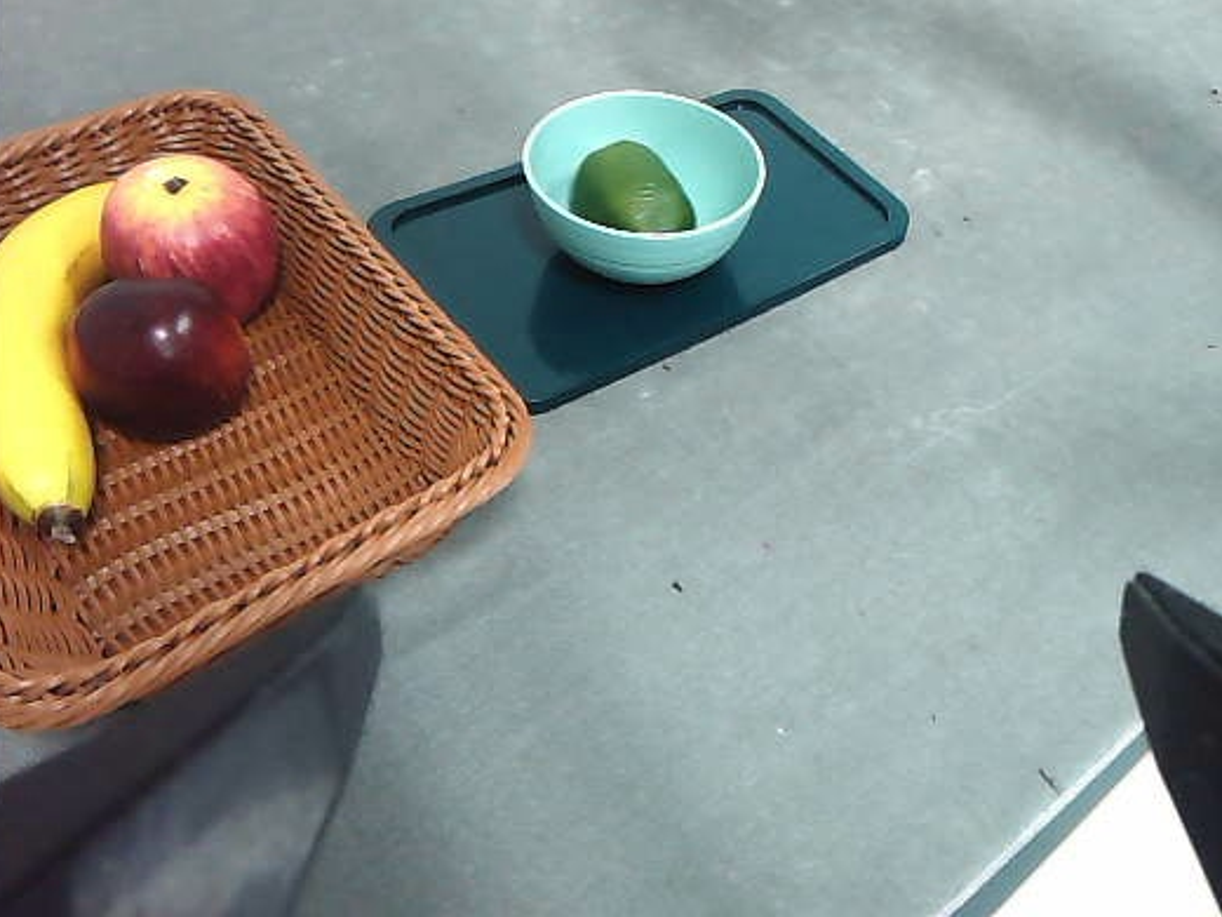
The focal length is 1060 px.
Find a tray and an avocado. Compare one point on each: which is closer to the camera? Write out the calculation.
Tray: pixel (807, 222), depth ≈ 60.4 cm
Avocado: pixel (630, 186), depth ≈ 52.8 cm
Depths: 52.8 < 60.4
Closer: avocado
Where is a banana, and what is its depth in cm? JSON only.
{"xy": [29, 379], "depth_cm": 40.8}
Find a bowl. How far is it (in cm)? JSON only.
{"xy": [565, 144], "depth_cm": 55.3}
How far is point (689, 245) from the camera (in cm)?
51.0
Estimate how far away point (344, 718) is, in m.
0.11
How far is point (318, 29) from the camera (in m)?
0.68
